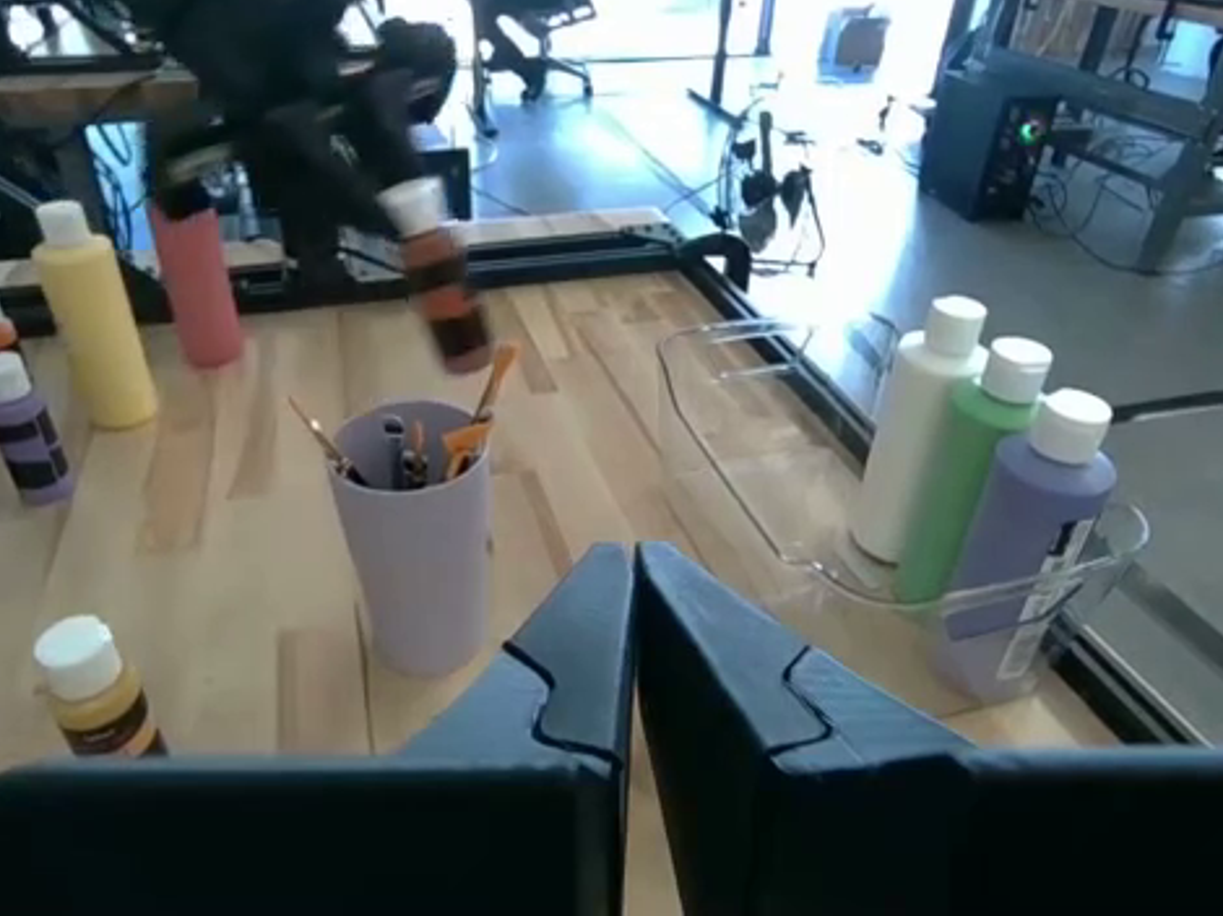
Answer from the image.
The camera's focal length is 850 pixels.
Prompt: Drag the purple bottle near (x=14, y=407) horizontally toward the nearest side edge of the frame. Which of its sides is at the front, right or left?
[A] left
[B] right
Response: A

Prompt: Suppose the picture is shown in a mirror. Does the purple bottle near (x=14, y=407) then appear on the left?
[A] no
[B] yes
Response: A

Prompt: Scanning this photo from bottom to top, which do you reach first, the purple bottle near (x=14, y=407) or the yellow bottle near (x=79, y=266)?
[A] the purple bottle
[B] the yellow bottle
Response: A

